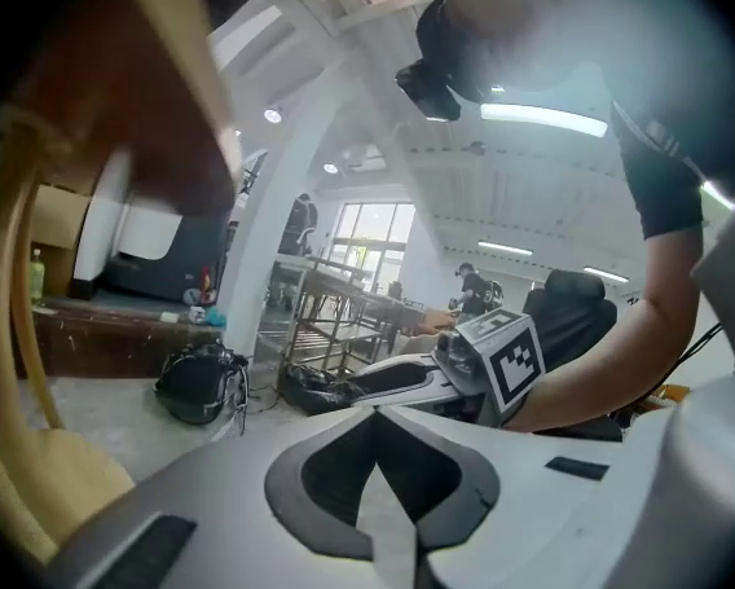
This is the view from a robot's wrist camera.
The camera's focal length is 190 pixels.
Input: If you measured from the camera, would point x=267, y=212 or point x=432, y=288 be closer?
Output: point x=267, y=212
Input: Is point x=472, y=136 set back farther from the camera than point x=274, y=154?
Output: yes
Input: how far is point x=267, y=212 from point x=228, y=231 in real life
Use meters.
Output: 0.60 m
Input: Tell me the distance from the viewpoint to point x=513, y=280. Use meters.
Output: 4.83 m
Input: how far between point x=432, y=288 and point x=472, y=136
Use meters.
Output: 3.81 m
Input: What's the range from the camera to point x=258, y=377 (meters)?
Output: 1.12 m
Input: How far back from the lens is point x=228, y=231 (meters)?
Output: 1.39 m
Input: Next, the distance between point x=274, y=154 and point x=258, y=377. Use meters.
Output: 1.46 m
